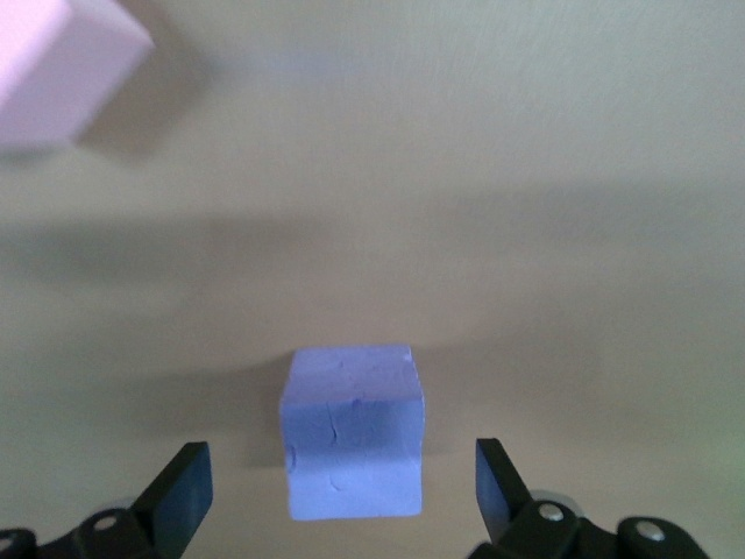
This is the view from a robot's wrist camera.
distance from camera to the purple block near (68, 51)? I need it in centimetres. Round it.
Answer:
14
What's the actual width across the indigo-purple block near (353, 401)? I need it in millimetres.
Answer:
55
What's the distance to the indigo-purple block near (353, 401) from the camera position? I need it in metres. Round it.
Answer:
0.17
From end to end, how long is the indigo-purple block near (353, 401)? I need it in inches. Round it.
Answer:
3
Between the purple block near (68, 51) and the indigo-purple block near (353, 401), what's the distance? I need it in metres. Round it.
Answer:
0.15
